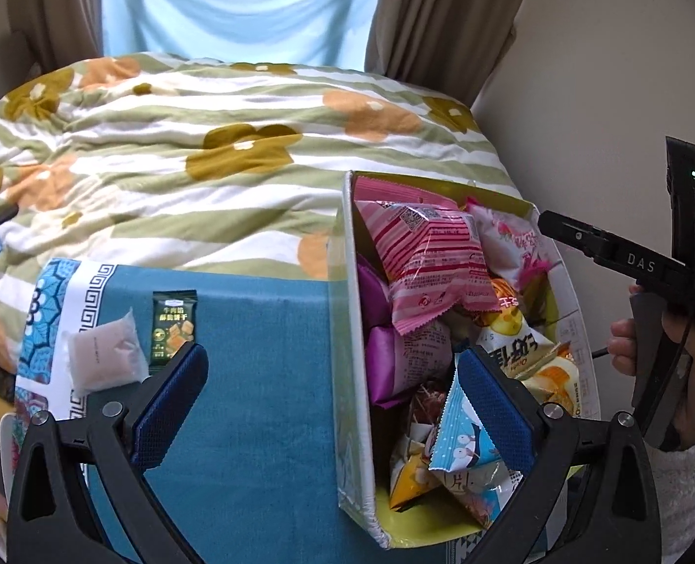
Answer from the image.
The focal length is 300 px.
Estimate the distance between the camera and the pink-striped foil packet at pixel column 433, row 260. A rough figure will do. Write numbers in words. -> twenty centimetres
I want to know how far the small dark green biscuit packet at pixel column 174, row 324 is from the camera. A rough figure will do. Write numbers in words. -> twenty-seven centimetres
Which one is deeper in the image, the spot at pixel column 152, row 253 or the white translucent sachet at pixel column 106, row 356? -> the spot at pixel column 152, row 253
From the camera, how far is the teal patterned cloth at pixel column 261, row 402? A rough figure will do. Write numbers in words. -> twenty-seven centimetres
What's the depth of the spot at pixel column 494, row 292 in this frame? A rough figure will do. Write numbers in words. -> twenty-three centimetres
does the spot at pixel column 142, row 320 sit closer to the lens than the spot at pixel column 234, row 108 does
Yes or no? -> yes
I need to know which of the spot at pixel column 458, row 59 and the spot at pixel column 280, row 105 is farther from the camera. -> the spot at pixel column 458, row 59
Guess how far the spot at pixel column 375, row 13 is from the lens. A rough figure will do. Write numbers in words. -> eighty-one centimetres
